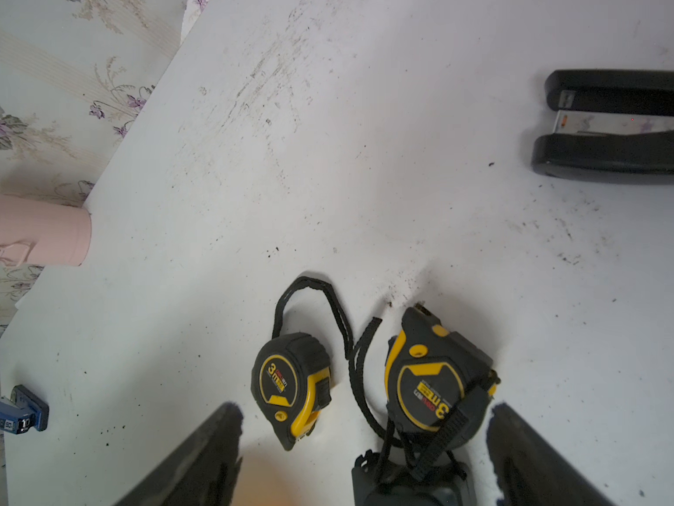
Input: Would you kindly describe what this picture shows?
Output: A gripper's dark fingers reach over a smudged white table holding black and yellow tape measures with wrist straps, a black stapler, a small blue object and a pink cylindrical object, with floral wallpaper behind.
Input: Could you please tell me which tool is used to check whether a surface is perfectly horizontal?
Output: A spirit level
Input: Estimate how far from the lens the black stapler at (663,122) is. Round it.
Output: The black stapler at (663,122) sits about 13 cm away.
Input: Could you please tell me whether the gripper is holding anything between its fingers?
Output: No, the gripper's fingers do not appear to be gripping anything.
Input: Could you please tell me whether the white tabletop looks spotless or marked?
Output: The tabletop is marked with dark specks and smudges.
